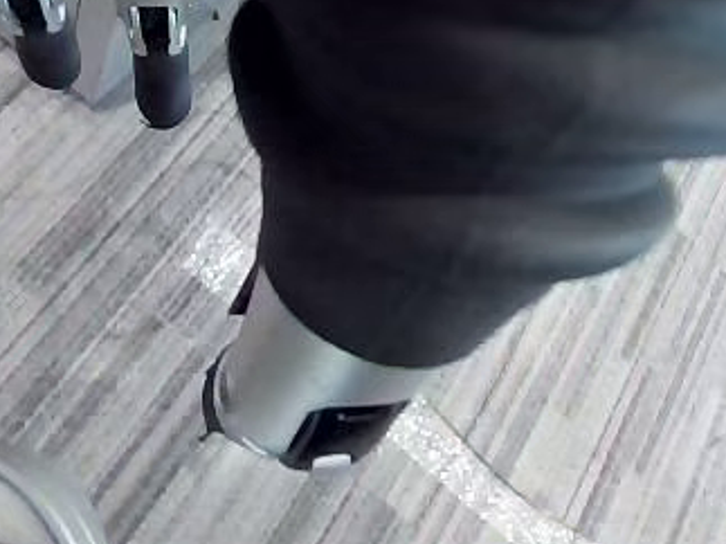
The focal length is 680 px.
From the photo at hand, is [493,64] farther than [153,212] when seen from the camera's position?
No

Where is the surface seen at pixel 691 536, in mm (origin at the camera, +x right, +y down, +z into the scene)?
(345, 281, 847)

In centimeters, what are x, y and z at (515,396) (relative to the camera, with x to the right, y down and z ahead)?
(15.1, 12.6, 76.0)

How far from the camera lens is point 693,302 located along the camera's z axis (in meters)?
0.891

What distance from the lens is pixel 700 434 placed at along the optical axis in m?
0.870

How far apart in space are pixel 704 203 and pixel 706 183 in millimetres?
27

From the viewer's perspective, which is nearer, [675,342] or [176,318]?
[176,318]

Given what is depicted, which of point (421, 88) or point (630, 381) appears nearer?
point (421, 88)

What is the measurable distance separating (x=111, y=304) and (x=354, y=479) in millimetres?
282

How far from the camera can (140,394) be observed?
0.602 m

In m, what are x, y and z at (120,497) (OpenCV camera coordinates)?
(-0.211, 0.196, 0.584)

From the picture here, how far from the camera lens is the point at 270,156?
76 millimetres

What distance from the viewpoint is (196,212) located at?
64.0 cm

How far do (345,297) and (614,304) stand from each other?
2.624ft

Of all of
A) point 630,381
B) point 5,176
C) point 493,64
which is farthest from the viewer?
point 630,381

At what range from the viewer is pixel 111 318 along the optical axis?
600mm

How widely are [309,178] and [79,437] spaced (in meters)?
0.578

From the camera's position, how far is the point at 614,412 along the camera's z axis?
817 mm

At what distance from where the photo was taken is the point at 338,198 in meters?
0.074

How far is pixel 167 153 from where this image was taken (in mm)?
635

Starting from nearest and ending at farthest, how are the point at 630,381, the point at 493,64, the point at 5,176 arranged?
the point at 493,64, the point at 5,176, the point at 630,381

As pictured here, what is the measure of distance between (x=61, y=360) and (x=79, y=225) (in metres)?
0.122

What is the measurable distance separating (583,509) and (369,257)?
0.779 meters
